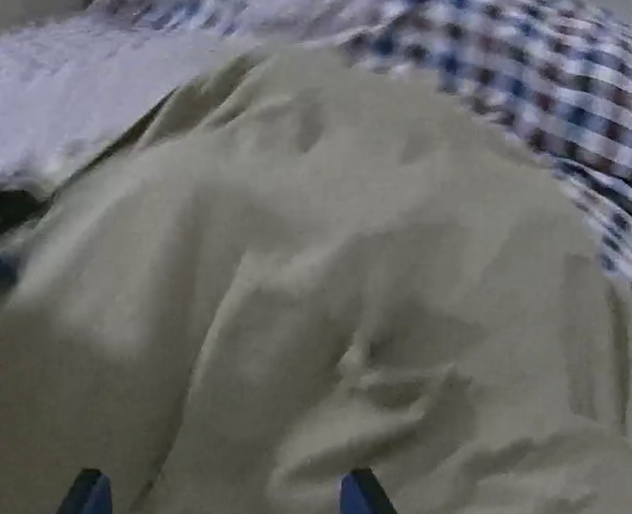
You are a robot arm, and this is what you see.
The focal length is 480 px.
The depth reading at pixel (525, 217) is 274 millimeters.
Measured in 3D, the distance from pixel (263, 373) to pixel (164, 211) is 89 millimeters.
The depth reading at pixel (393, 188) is 266 millimeters.
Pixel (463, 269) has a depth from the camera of 237 millimeters.
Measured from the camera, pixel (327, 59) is 342 millimeters away.
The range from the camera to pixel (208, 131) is 278 millimeters.
